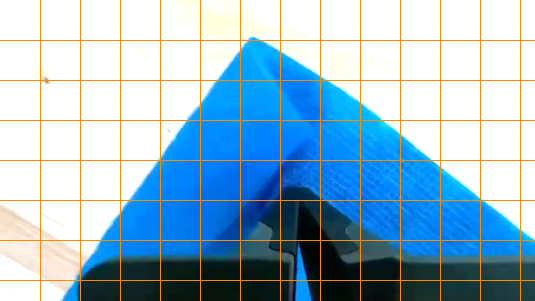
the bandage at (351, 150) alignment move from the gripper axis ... right: 2.0 cm, then up: 1.9 cm
